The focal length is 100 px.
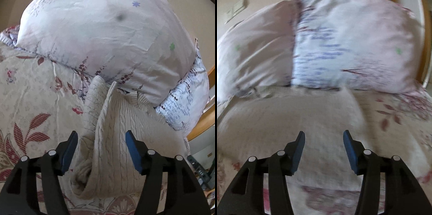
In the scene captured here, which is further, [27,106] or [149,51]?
[149,51]

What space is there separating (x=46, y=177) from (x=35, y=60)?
0.22 m

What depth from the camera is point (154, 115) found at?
343 millimetres

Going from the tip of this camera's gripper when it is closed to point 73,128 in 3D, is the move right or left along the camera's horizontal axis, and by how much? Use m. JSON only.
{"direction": "left", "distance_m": 0.042}

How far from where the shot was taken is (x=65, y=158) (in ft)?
0.23

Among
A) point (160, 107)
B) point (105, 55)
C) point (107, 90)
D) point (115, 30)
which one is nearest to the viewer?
point (115, 30)

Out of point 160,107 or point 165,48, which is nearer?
point 165,48

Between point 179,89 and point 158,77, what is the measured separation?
177 mm

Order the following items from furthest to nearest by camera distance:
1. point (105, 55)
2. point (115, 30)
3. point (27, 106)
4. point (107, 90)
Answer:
point (107, 90), point (105, 55), point (115, 30), point (27, 106)

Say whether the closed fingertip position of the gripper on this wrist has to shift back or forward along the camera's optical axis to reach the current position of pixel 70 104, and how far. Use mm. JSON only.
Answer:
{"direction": "forward", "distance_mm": 31}

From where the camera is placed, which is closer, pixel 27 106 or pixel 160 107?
pixel 27 106

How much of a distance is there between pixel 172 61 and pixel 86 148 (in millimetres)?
288

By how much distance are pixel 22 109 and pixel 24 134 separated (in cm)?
3.6

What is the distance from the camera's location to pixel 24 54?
0.483 ft

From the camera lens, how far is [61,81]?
6.79 inches

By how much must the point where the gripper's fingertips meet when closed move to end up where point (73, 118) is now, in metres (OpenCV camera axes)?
(-0.045, -0.019, 0.021)

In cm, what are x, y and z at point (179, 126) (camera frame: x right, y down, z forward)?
(35.6, 9.3, 40.1)

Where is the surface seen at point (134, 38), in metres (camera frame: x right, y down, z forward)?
(0.054, -0.133, 0.158)

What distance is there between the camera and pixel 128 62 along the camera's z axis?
0.20 meters

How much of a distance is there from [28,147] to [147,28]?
276 millimetres

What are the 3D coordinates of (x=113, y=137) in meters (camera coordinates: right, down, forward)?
(0.010, 0.047, 0.156)

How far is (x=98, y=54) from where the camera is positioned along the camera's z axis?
6.94 inches

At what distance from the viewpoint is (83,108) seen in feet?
0.54

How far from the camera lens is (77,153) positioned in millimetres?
115

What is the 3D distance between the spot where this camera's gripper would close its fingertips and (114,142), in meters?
0.04

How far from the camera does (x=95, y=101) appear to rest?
17.1cm

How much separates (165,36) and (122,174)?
0.28 metres
